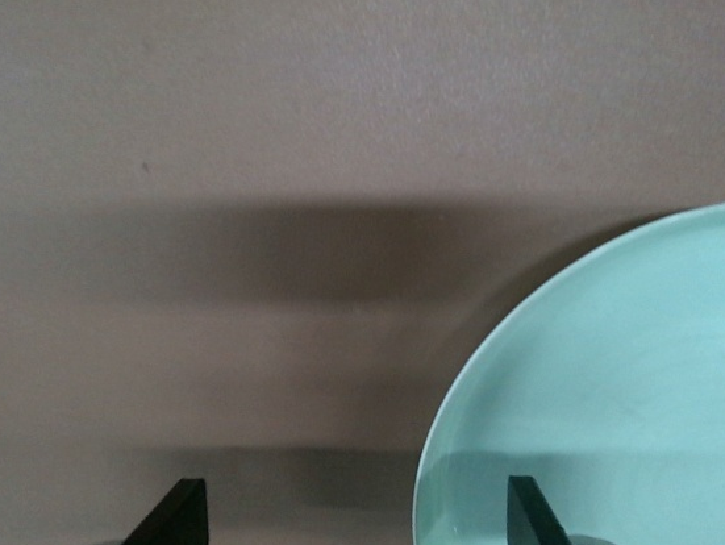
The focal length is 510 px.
Q1. Could you estimate how far the pale green plate at 649,408 is from the camera? Use a full sentence.
A1. From the lens, the pale green plate at 649,408 is about 14.5 centimeters away.

Q2. Estimate the distance that separates the spot at 473,437 and the pale green plate at 649,408. Reply in plain English.
A2. Straight-line distance, the spot at 473,437 to the pale green plate at 649,408: 5.3 centimeters.

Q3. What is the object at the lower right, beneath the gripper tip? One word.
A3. Plate

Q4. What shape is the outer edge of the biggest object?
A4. Its visible edge is a smooth curve, like part of a circle.

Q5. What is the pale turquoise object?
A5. It looks like a plate.

Q6. what depth is the spot at 274,515 at
Use a full sentence.
A6. The distance between the lens and the spot at 274,515 is 16.8 centimeters.

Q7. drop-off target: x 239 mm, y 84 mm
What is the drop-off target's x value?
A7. The drop-off target's x value is 239 mm.

